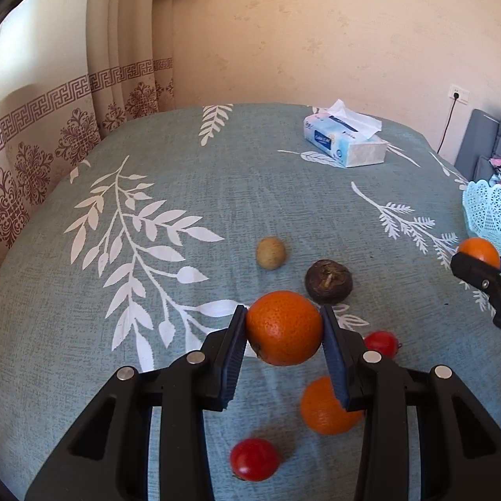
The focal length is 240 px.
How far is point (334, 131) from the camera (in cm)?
34.2
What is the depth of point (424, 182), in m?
0.352
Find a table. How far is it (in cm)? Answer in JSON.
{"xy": [169, 179], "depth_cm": 29.2}
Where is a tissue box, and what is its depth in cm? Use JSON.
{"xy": [343, 142], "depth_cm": 32.4}
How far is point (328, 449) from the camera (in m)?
0.114
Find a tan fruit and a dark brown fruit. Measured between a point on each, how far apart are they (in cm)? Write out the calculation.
Tan fruit: at (271, 253), depth ≈ 20.3 cm
Dark brown fruit: at (328, 281), depth ≈ 18.3 cm
Gap across the image ≈ 5.0 cm
Depth gap = 20.3 − 18.3 = 2.0 cm
Straight-line distance = √(gap across the image² + depth gap²) = √(5.0² + 2.0²) = 5.4 cm
